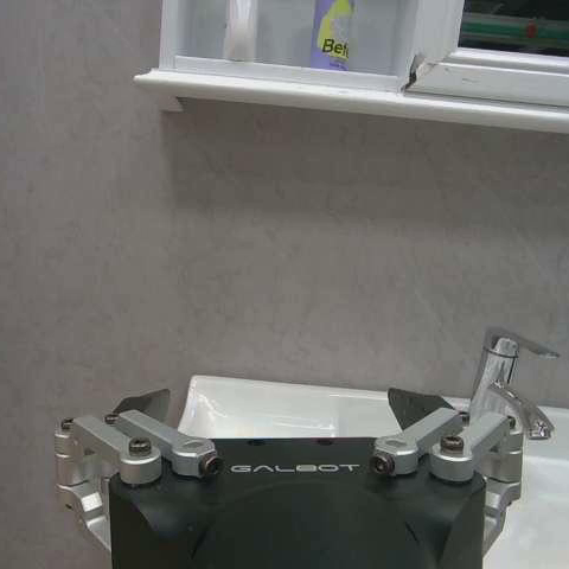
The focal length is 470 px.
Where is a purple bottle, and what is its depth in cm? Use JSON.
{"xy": [339, 18], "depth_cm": 52.0}
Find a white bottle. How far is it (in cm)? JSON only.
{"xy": [242, 34], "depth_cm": 51.0}
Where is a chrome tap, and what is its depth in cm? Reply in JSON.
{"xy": [494, 394], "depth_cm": 57.7}
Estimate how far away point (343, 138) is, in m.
0.62
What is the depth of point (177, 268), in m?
0.65
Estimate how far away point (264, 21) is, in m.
0.60
